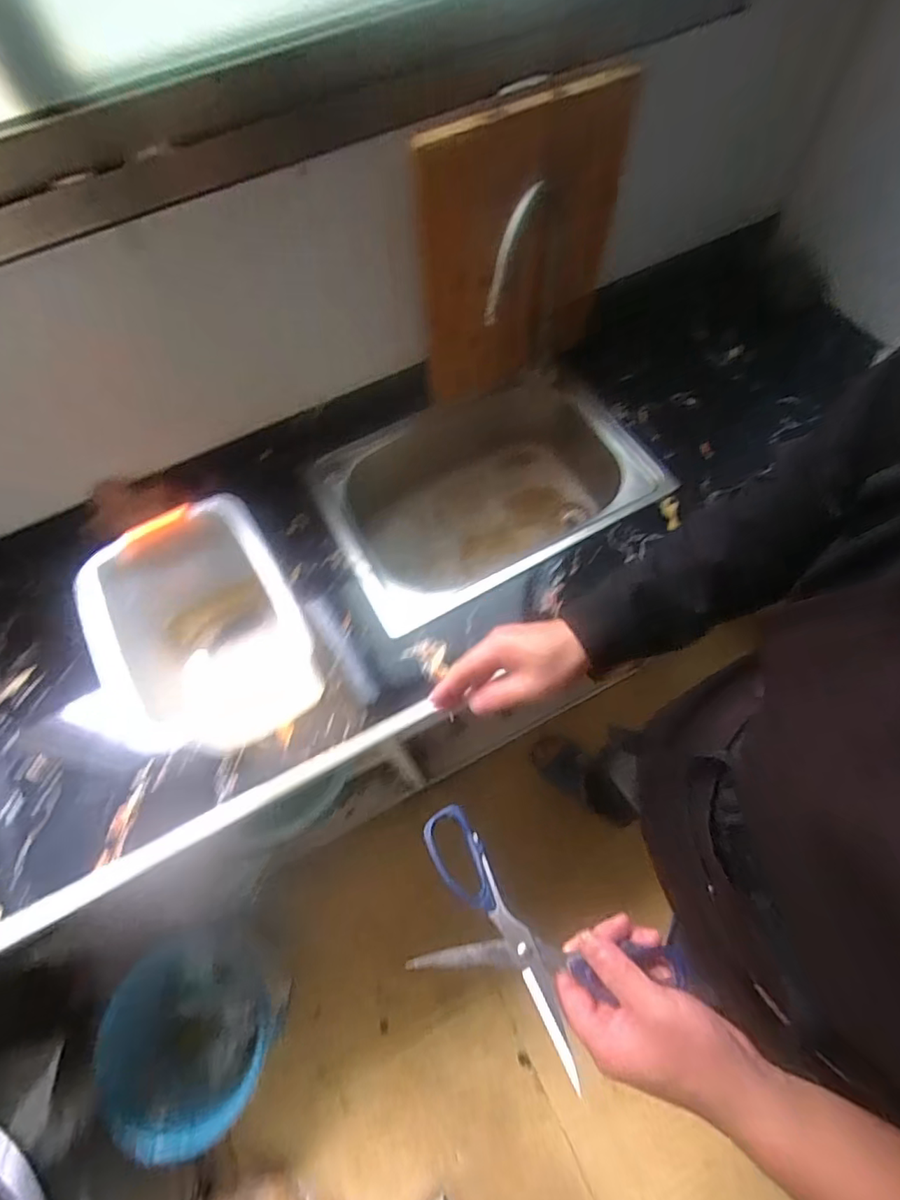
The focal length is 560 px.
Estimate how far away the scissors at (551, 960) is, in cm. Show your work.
Edge pixels: (442, 808), (684, 986)
Actual span parallel to the image plane ~ 20.8 cm
Span in pixels = sqrt((684 - 442)**2 + (986 - 808)**2) = 300 px
Depth = focal length * actual span / span in pixels = 560 * 20.8 / 300 = 38.8 cm
